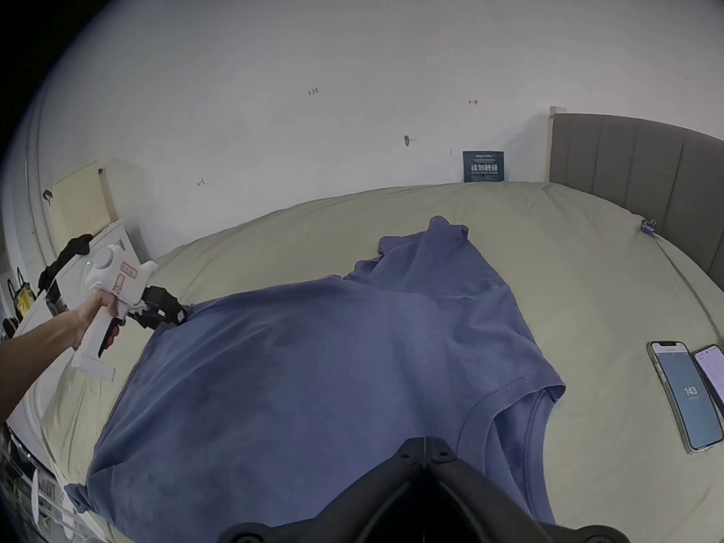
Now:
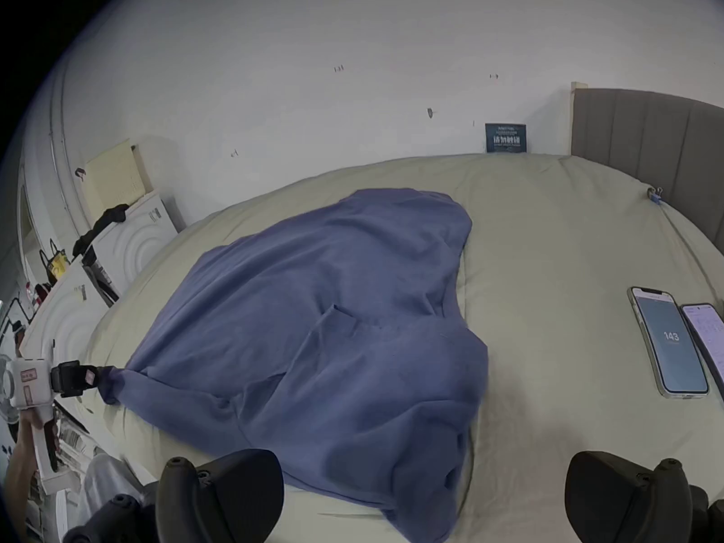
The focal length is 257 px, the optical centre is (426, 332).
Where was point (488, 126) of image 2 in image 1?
[466, 153]
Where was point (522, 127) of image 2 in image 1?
[500, 154]
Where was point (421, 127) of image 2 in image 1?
[396, 155]
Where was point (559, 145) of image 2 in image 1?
[537, 172]
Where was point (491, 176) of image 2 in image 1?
[482, 212]
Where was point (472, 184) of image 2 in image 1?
[465, 223]
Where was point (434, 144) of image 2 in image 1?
[410, 173]
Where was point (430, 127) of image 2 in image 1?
[407, 155]
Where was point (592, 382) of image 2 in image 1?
[634, 459]
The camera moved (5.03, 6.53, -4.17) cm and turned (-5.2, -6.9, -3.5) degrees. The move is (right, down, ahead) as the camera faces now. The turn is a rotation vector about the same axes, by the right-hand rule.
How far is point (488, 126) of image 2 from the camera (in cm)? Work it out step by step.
Match in image 1: (466, 153)
Lens distortion: too large to triangulate
Estimated depth ≈ 82.3 cm
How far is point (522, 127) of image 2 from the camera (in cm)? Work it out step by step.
Match in image 1: (500, 154)
Lens distortion: too large to triangulate
Estimated depth ≈ 80.5 cm
